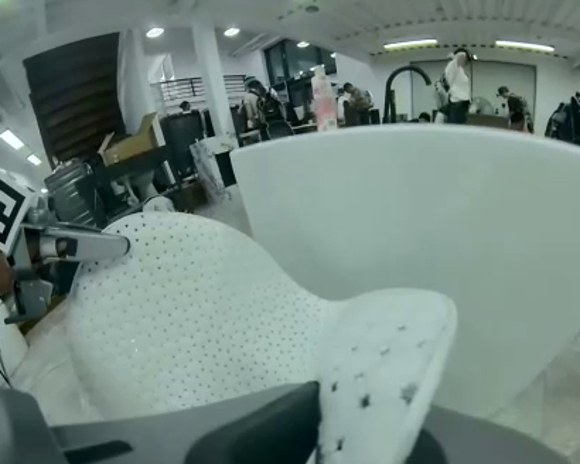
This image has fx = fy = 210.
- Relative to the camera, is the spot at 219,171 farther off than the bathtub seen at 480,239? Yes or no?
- Yes.
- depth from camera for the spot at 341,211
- Approximately 34.8 centimetres.
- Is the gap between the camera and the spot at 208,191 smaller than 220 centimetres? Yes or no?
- No.
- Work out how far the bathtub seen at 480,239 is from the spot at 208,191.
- Approximately 317.8 centimetres.
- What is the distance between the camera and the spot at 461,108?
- Approximately 188.8 centimetres.
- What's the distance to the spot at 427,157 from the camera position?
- Approximately 21.6 centimetres.
